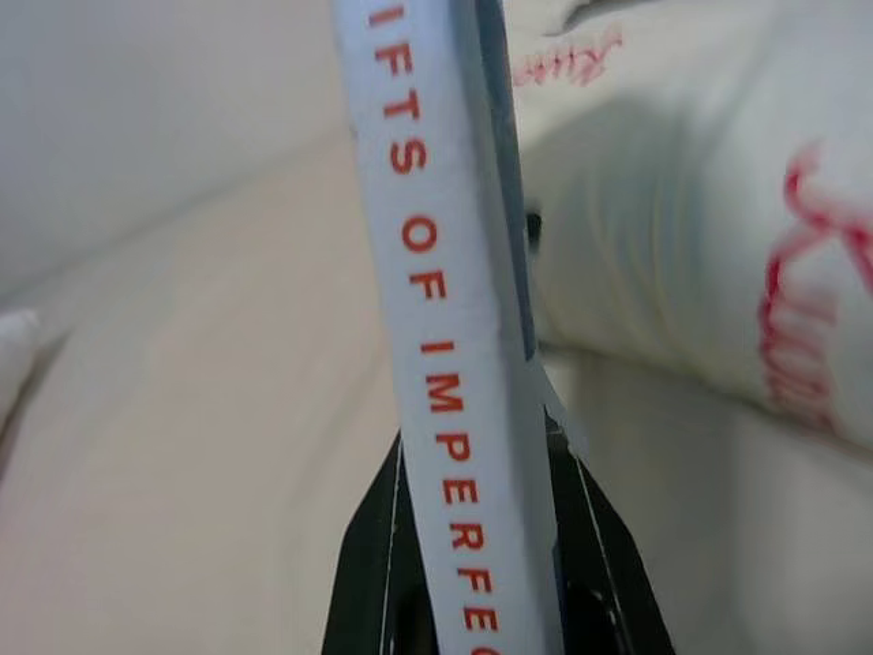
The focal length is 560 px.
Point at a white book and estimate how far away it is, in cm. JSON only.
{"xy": [423, 85], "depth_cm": 5.7}
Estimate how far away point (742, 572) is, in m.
0.20
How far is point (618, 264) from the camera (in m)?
0.21
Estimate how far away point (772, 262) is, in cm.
17.6
